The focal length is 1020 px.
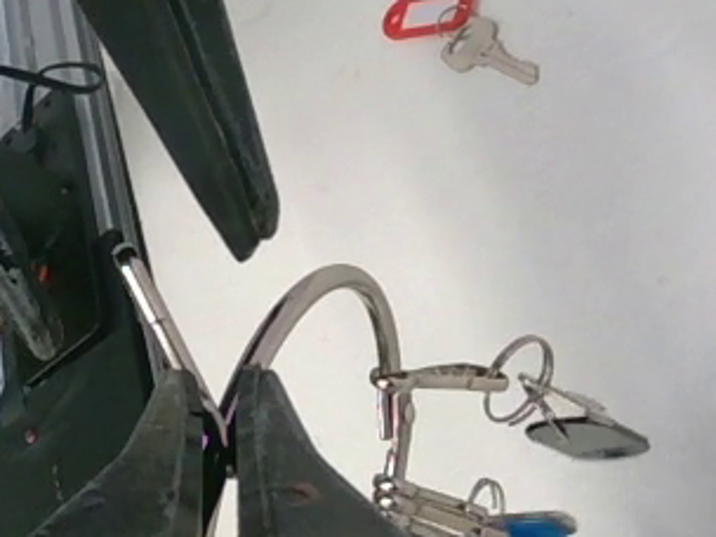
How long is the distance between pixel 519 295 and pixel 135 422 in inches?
8.07

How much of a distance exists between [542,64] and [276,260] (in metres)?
0.145

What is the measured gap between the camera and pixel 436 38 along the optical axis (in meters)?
0.462

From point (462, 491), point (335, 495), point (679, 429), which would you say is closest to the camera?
point (335, 495)

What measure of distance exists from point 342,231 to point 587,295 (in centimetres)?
12.3

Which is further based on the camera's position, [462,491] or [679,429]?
[462,491]

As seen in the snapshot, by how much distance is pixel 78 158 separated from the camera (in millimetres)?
597

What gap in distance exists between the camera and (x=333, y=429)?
16.38 inches

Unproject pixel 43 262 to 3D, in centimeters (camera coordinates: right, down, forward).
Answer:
(-18.1, -0.3, 56.6)

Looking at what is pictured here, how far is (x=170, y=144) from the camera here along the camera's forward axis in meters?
0.166

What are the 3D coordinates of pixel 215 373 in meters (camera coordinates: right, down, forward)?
(-0.067, 0.049, 0.468)

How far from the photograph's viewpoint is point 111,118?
599mm

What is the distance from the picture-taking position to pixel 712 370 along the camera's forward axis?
338 mm

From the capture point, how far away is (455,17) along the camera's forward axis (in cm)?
45.7

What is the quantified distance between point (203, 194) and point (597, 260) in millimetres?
239

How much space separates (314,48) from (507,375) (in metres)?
0.213

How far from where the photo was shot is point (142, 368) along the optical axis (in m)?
0.500

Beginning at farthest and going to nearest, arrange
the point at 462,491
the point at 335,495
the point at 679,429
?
the point at 462,491
the point at 679,429
the point at 335,495

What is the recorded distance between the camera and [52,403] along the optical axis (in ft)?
1.734

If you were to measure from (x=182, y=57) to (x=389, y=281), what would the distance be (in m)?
0.282

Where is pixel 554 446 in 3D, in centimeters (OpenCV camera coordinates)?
(6.6, 6.1, 35.8)
